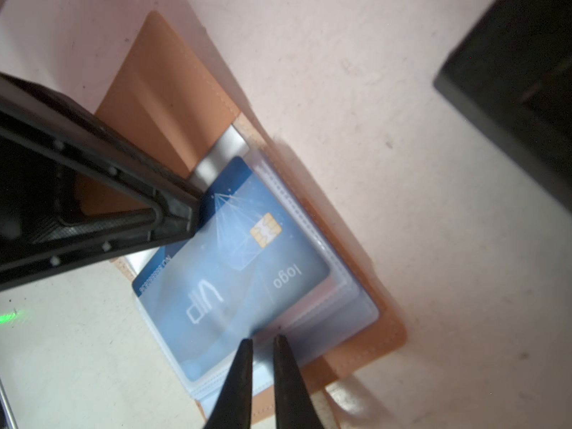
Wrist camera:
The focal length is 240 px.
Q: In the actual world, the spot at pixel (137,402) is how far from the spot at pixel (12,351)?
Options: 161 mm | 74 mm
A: 161 mm
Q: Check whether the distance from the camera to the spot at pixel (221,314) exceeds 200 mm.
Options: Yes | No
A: No
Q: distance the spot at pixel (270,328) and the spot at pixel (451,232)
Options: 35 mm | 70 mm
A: 70 mm
